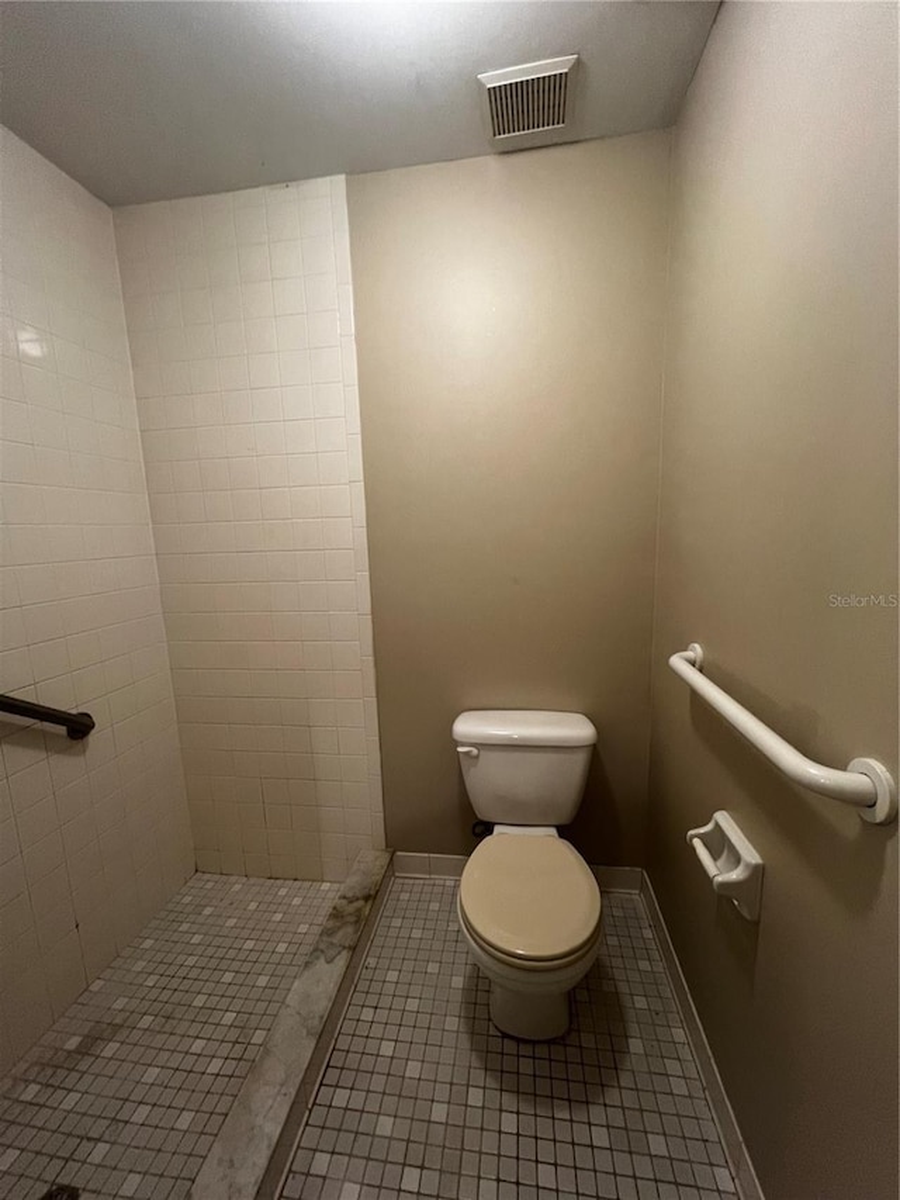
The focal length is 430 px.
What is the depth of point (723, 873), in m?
0.83
